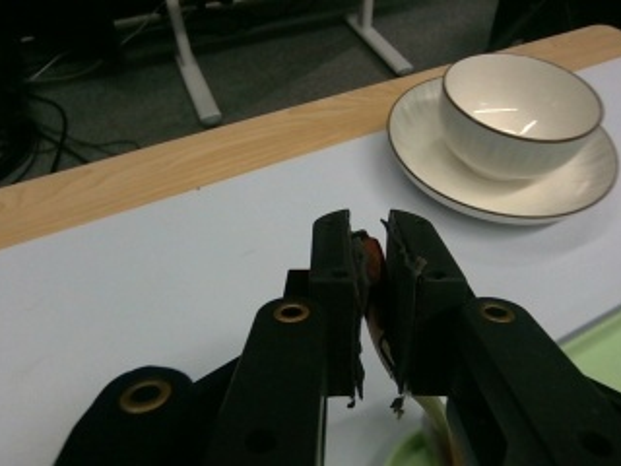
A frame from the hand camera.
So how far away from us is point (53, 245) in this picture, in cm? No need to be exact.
Estimated at 32 centimetres.
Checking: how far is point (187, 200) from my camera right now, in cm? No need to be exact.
I'd estimate 34 centimetres.
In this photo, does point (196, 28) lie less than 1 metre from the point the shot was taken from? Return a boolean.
False
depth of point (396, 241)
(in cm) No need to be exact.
Depth: 9 centimetres.
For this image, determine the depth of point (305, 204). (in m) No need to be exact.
It's about 0.33 metres away.
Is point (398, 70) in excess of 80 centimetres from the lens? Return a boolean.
True
